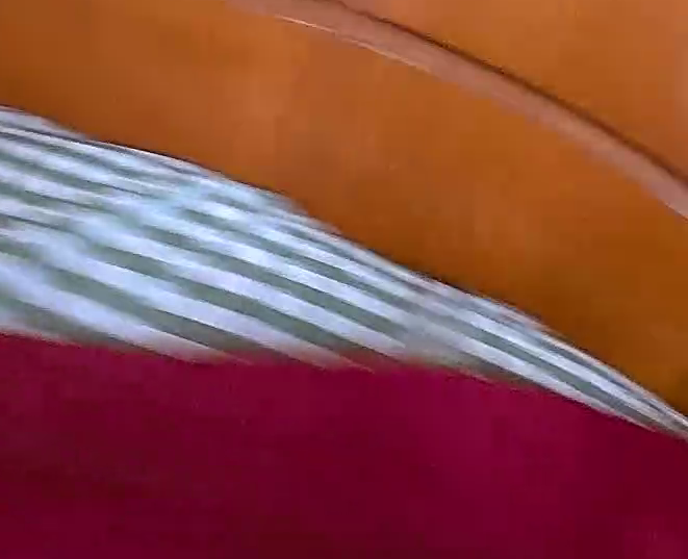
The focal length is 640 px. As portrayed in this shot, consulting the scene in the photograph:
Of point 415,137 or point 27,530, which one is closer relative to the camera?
point 27,530

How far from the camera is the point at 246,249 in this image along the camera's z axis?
1.196ft

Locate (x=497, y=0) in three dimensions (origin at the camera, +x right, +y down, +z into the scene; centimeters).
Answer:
(10.2, -18.1, 37.9)

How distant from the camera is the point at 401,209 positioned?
0.46 meters

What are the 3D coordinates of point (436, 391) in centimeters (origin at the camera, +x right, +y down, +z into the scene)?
(4.5, 5.2, 30.4)

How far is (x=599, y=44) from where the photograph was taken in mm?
378

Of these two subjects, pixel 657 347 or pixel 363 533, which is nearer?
pixel 363 533

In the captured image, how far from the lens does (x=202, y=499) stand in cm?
22.6

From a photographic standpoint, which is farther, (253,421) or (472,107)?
(472,107)

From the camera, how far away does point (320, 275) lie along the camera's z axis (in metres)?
0.37

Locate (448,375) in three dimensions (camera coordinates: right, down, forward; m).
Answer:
(0.052, 0.046, 0.315)

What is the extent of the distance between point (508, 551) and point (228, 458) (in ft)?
0.40

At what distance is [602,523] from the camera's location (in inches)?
10.64

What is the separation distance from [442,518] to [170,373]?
5.22 inches

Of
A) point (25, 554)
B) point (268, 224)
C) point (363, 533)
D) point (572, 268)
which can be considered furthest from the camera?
point (572, 268)

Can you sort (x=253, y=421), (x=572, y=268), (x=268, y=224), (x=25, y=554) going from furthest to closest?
1. (x=572, y=268)
2. (x=268, y=224)
3. (x=253, y=421)
4. (x=25, y=554)

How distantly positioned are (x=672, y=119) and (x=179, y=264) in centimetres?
33.2

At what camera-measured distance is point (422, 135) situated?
0.43m

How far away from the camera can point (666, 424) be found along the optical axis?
1.317 ft

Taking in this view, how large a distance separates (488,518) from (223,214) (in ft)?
0.76

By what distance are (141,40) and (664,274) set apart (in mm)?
405

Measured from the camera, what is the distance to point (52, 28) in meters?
0.43

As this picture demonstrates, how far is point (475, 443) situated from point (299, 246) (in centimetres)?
16.7
